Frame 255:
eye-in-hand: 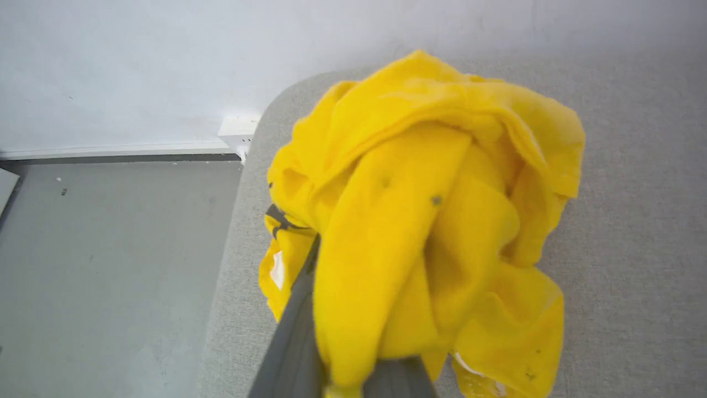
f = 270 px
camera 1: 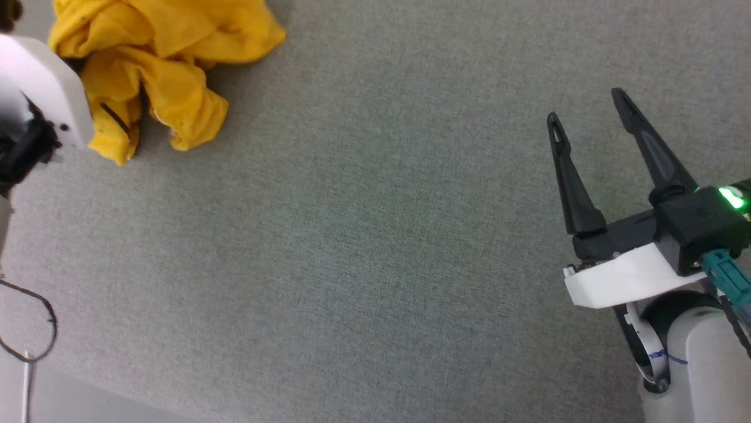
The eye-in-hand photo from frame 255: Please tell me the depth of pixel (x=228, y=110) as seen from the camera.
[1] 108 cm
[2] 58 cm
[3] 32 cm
[2] 58 cm
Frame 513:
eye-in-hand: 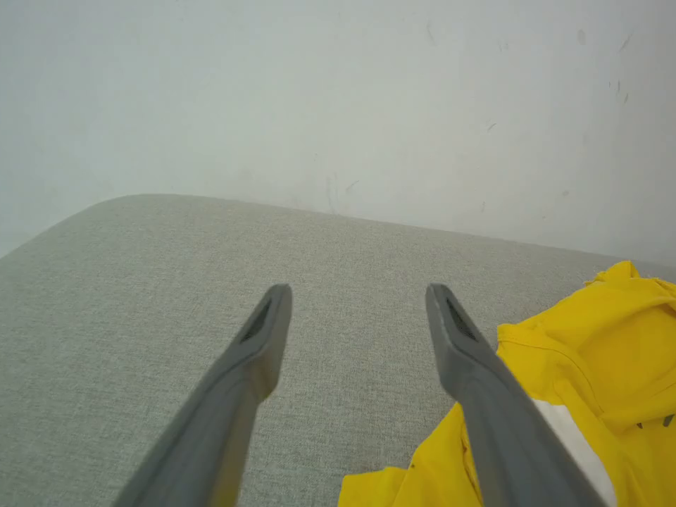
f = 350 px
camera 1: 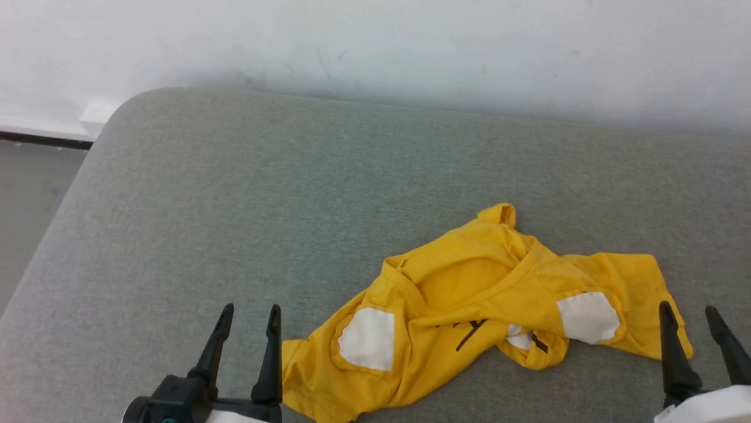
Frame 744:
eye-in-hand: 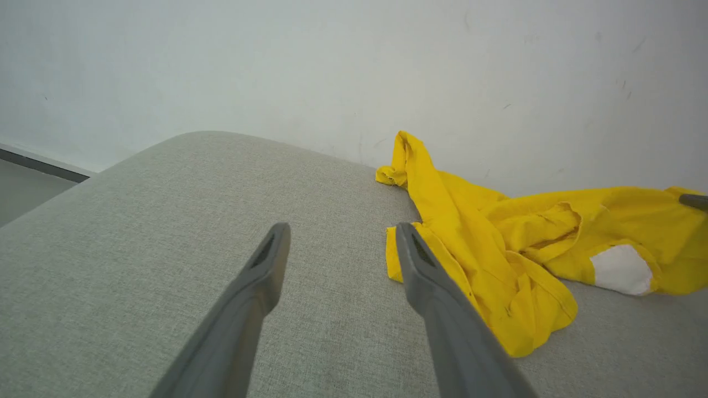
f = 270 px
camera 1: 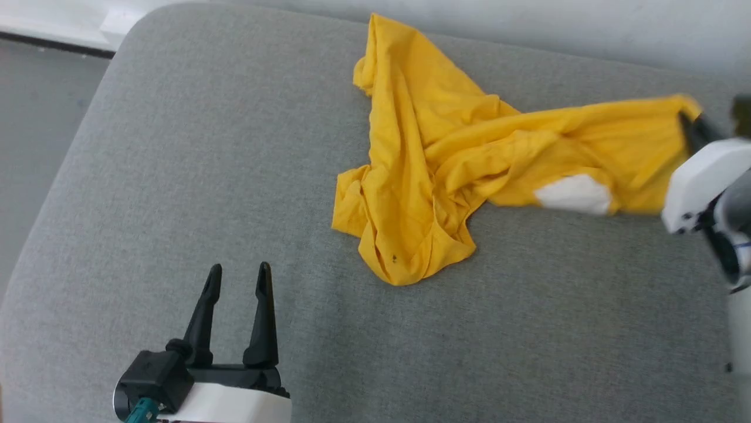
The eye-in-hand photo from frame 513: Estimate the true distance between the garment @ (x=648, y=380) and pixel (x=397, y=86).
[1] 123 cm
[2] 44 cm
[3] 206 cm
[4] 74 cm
[2] 44 cm
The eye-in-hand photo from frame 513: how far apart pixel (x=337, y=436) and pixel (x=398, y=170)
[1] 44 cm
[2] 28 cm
[1] 44 cm
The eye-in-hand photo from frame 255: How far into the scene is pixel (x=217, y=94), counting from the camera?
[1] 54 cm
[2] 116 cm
[1] 54 cm
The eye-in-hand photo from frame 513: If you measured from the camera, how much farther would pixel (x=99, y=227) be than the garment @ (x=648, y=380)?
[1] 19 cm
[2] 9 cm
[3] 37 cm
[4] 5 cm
[1] 19 cm
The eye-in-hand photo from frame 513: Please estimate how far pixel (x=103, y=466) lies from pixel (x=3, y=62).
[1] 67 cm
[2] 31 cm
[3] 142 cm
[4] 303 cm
[1] 67 cm
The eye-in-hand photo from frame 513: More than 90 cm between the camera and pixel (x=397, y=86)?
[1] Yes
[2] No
[2] No
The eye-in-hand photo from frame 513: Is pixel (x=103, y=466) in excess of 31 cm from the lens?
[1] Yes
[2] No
[2] No
